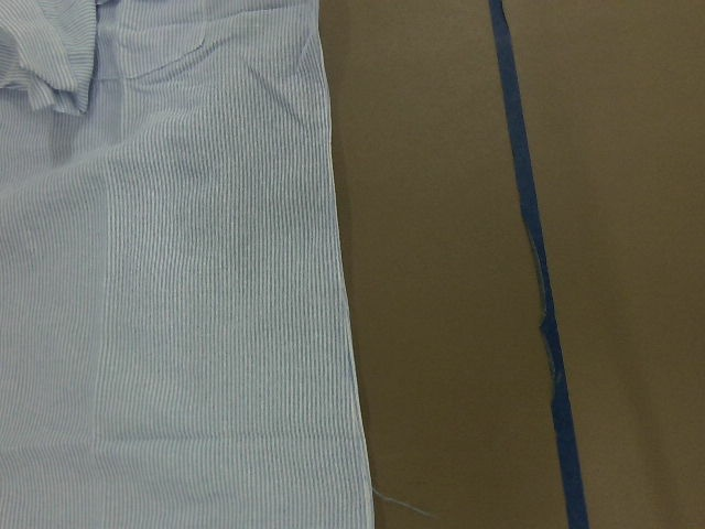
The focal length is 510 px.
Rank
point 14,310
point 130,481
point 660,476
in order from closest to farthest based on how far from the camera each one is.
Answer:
point 660,476, point 130,481, point 14,310

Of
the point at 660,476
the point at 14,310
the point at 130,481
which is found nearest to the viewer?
the point at 660,476

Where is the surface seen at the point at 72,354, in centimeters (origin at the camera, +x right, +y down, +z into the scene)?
(-17.6, 5.7, 31.8)

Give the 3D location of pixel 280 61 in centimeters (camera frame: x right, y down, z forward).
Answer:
(-4.8, -13.1, 33.2)

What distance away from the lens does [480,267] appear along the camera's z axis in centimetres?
29.1

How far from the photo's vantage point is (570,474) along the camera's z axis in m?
0.265

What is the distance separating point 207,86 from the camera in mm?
337

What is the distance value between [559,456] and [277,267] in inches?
7.41

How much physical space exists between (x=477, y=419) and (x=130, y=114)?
0.961ft

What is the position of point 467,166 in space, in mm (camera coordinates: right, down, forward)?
(67, -57, 302)

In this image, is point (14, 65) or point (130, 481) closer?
point (130, 481)

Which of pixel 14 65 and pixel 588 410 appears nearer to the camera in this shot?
pixel 588 410

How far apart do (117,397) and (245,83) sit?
0.698 ft

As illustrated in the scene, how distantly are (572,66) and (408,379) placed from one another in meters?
0.208

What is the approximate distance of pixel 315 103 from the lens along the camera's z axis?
12.72 inches

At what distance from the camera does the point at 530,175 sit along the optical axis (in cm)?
29.5

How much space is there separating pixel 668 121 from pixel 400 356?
7.96 inches

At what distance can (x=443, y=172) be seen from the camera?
0.304m

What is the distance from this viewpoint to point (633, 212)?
0.283 m

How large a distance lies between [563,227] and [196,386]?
23.2 cm

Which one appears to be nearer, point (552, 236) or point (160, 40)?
point (552, 236)

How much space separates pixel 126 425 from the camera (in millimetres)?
304

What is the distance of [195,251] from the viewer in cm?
31.9
